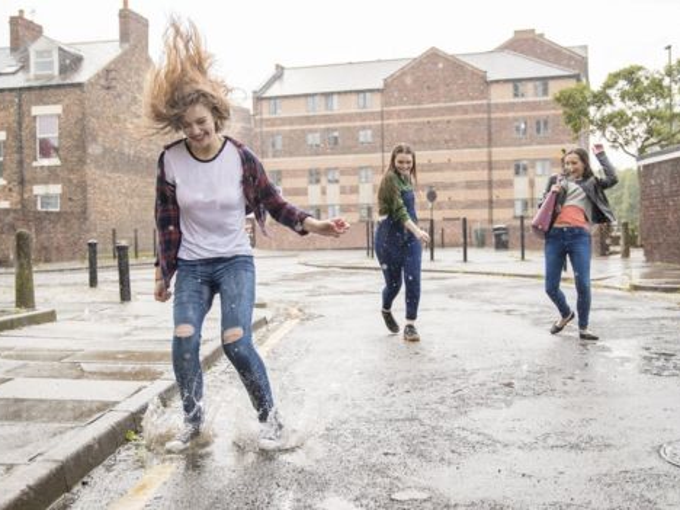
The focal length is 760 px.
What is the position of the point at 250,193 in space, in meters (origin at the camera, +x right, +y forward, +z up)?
(-0.47, 4.02, 0.32)

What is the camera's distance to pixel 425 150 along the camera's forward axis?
54.5 meters

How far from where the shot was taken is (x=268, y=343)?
7376 mm

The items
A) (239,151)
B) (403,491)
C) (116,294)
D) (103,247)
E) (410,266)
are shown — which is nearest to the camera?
(403,491)

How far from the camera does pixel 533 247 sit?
3902 cm

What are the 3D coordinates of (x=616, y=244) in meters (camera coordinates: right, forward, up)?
(12.74, 34.72, 0.47)

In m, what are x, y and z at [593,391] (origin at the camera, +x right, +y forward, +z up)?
(1.65, 4.92, -0.89)

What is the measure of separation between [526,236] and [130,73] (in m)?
21.5

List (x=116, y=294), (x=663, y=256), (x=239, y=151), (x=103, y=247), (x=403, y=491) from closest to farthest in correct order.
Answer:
(x=403, y=491) → (x=239, y=151) → (x=116, y=294) → (x=663, y=256) → (x=103, y=247)

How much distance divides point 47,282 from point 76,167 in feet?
59.4

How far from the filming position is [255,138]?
59.6 metres

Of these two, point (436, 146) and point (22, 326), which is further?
point (436, 146)

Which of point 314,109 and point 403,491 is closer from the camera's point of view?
point 403,491

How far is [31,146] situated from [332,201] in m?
27.5

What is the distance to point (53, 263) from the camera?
85.6 ft

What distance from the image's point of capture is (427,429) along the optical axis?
4066 mm

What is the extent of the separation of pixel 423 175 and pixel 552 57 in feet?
52.9

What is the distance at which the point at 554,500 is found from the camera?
297 centimetres

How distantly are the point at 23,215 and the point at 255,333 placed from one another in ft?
66.2

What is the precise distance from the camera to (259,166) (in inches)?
161

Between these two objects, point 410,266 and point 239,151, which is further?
point 410,266

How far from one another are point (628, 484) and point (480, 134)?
2040 inches

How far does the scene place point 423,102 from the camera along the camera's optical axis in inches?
2135
